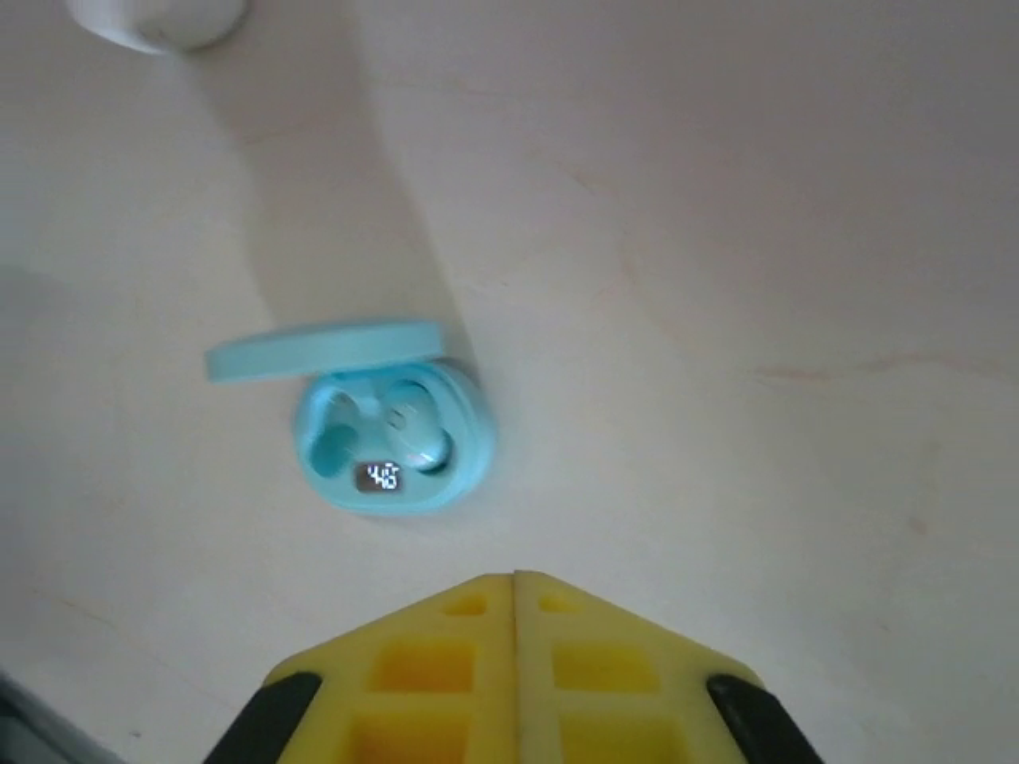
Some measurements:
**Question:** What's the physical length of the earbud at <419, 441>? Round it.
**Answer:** 2 centimeters

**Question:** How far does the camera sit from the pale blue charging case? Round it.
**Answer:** 13 centimeters

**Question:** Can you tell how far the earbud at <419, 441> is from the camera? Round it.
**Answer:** 15 centimeters

